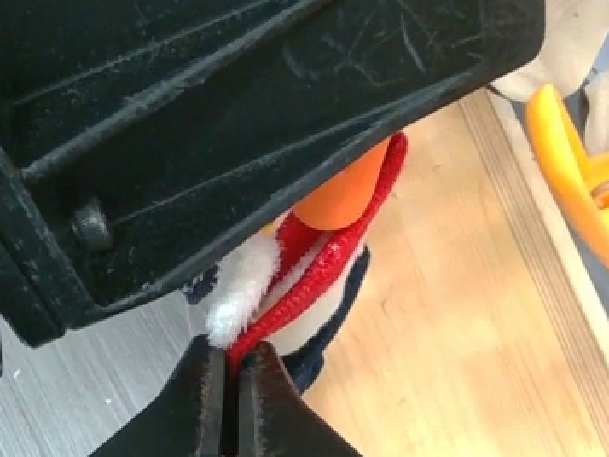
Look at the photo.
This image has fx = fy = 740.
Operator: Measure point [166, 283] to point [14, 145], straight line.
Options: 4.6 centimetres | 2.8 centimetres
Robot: 2.8 centimetres
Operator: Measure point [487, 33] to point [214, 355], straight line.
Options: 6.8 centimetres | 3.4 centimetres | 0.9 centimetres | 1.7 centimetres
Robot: 6.8 centimetres
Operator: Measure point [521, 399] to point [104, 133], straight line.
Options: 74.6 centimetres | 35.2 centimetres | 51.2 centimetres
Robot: 51.2 centimetres
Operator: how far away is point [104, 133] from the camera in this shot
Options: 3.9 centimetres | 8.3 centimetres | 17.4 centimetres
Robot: 8.3 centimetres
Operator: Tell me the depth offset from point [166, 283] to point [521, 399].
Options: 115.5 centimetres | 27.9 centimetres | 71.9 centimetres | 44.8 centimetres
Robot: 44.8 centimetres
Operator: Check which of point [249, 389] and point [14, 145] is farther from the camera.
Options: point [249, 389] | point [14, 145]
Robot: point [249, 389]
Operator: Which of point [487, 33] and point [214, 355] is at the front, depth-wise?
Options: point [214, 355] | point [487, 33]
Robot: point [487, 33]
